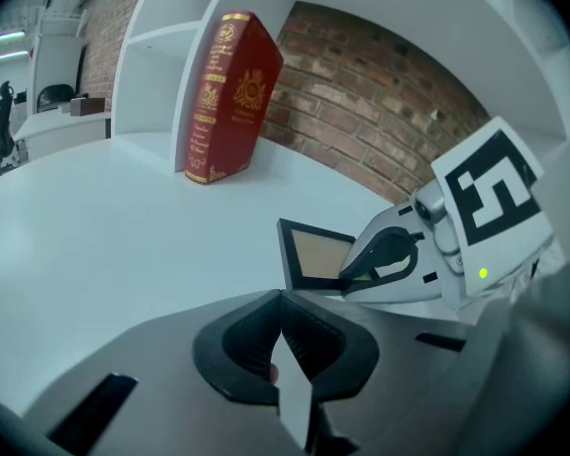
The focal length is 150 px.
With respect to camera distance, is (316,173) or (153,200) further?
(316,173)

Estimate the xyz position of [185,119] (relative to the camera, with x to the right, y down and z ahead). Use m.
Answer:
(-0.158, -0.172, 0.180)

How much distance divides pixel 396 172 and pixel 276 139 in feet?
1.280

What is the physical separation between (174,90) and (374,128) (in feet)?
2.021

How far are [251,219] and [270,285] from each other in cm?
10.2

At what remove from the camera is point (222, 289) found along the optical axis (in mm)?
126

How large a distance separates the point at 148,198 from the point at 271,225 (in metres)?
0.178

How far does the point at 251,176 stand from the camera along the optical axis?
33.4cm

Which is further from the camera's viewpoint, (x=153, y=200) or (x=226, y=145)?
(x=226, y=145)

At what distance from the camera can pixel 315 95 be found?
1.120ft

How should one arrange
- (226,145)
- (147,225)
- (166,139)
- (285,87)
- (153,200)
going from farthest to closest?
1. (285,87)
2. (166,139)
3. (226,145)
4. (153,200)
5. (147,225)

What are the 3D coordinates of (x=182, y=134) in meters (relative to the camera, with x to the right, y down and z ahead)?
(-0.168, -0.152, 0.194)

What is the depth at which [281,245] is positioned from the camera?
7.58 inches

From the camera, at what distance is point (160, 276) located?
0.106 meters

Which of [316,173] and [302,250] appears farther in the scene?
[316,173]

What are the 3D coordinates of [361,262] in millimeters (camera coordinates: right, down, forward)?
(87, 40, 164)

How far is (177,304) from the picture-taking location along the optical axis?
0.324 ft

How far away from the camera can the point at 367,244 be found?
15.9 centimetres

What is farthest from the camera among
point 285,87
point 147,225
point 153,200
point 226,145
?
point 285,87

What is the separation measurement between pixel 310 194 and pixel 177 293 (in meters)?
0.350

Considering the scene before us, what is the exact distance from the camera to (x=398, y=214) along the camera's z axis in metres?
0.135

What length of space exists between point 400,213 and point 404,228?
0.017 m

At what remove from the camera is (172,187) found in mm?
195
